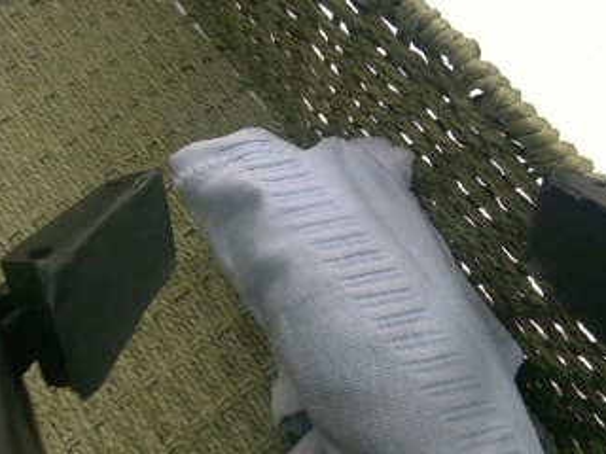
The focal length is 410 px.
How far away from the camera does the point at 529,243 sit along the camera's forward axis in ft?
0.287

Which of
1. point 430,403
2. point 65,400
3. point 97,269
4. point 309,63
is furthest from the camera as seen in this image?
point 65,400

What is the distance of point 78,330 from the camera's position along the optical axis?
6.7 cm

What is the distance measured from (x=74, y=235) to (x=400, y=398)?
0.263 ft

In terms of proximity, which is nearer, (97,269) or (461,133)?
(97,269)

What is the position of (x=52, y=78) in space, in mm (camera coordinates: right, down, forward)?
(-128, -76, 215)

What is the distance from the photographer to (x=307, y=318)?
0.114 meters

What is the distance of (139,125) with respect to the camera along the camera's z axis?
21.1 centimetres

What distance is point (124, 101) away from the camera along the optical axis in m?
0.214

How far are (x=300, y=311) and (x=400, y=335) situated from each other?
2.8 centimetres

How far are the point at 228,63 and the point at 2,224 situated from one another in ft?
0.440

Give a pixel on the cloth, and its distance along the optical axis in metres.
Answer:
[375, 303], 0.109 metres

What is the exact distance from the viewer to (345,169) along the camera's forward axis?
13.5 cm

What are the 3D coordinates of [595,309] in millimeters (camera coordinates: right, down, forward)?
(54, 15, 73)

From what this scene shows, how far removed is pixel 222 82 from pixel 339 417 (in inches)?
7.00

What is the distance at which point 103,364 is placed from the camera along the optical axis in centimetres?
7.3

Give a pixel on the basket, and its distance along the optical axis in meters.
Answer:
[63,104], 0.212 meters

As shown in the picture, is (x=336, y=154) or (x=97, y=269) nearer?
(x=97, y=269)

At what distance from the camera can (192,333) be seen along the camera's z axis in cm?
18.6
